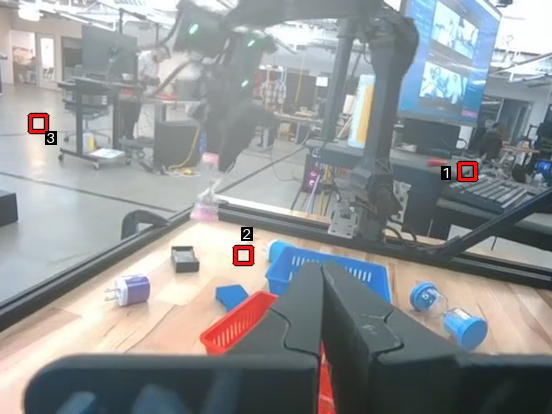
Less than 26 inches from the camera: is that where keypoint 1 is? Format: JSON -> {"answer": false}
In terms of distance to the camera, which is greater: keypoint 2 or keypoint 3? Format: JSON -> {"answer": "keypoint 3"}
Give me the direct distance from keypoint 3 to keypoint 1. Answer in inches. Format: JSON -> {"answer_in": 235.2}
